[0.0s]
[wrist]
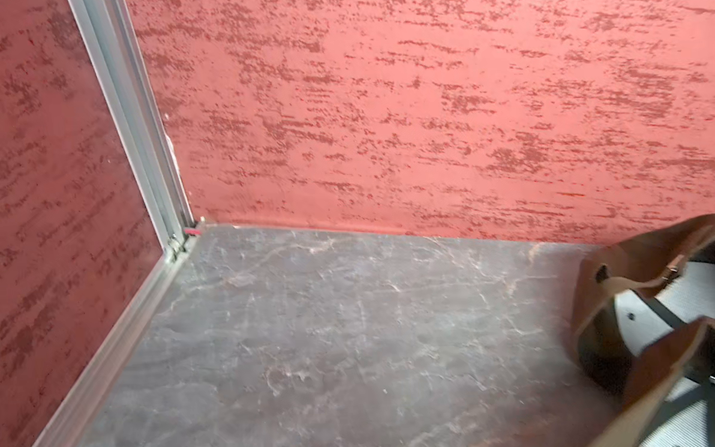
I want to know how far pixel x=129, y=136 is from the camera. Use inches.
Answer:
19.3 inches
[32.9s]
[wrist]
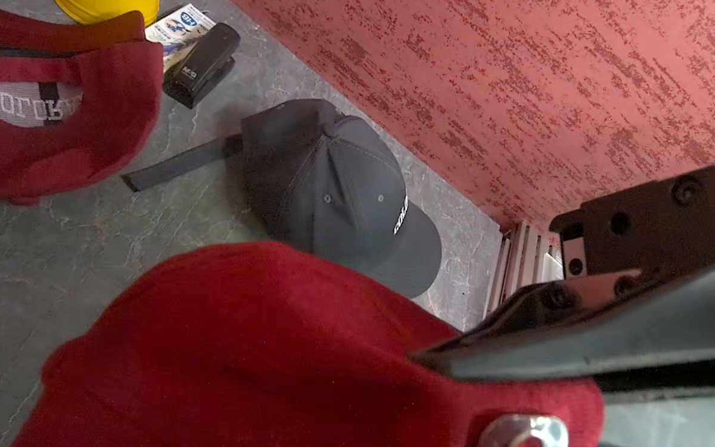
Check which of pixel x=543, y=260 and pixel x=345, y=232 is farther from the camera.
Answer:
pixel x=543, y=260
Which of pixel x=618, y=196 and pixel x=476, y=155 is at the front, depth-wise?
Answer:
pixel x=618, y=196
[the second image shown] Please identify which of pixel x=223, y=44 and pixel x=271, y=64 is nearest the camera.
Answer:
pixel x=223, y=44
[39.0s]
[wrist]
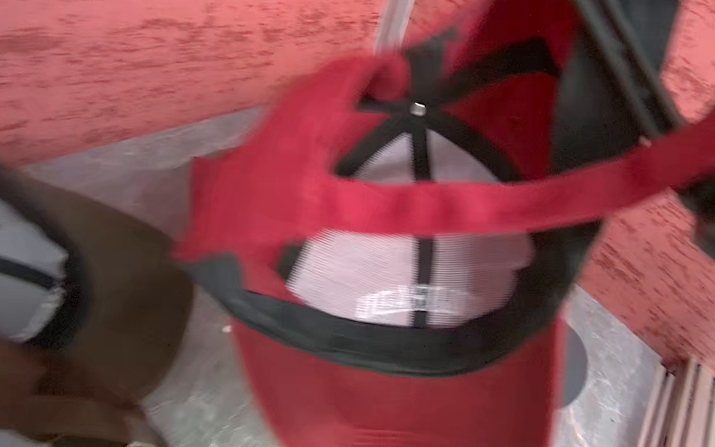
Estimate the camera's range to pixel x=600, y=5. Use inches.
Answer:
4.5 inches
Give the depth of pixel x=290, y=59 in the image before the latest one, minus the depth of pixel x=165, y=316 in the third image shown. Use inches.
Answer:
8.5 inches
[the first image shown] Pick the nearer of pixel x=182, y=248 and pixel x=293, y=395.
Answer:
pixel x=293, y=395
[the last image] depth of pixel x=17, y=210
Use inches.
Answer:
14.1 inches
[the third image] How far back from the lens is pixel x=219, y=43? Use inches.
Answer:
22.5 inches
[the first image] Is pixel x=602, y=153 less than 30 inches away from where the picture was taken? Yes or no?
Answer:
yes
